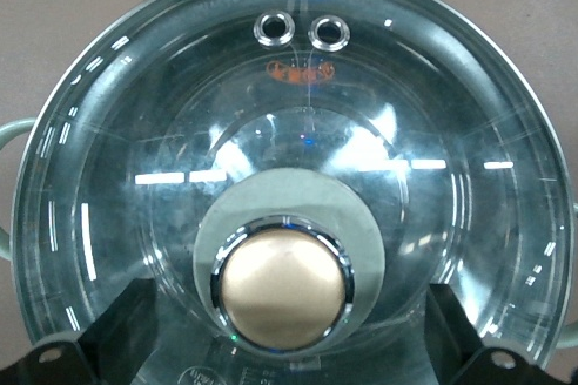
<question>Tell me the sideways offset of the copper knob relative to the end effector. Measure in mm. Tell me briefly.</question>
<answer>About 1 millimeter left, I think.</answer>
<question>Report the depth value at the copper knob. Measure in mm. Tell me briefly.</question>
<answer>136 millimeters or so.</answer>
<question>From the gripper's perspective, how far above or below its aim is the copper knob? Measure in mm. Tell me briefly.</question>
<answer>20 millimeters up relative to the gripper axis.</answer>
